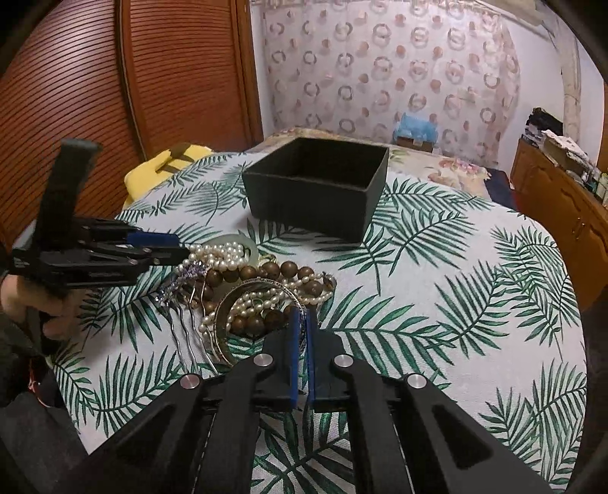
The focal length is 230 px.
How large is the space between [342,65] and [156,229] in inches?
81.59

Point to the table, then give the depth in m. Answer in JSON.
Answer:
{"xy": [437, 304], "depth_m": 0.160}

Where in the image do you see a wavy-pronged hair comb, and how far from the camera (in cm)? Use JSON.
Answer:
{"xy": [190, 327], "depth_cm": 16.3}

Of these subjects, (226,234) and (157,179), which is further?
(157,179)

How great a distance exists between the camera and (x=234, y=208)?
11.05 inches

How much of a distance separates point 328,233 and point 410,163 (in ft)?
3.487

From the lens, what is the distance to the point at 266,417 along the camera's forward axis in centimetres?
11.5

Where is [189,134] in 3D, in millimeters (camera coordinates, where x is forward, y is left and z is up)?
(895, 530, 568)

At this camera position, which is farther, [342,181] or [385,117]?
[385,117]

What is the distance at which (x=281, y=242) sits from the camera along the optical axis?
227 mm

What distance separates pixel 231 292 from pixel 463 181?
3.920ft

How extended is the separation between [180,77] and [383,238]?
110.9cm

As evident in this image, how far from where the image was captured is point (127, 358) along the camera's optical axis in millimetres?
140

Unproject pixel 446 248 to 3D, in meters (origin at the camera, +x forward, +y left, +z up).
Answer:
(0.201, -0.142, 0.008)

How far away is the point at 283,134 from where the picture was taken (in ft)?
4.320

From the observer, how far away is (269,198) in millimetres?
227

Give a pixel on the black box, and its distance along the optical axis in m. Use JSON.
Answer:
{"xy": [315, 198], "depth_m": 0.202}

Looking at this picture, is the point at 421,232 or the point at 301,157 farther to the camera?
the point at 301,157

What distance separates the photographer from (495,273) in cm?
17.2

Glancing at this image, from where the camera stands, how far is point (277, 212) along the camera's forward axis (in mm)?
237

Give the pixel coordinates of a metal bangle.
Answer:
(243, 300)
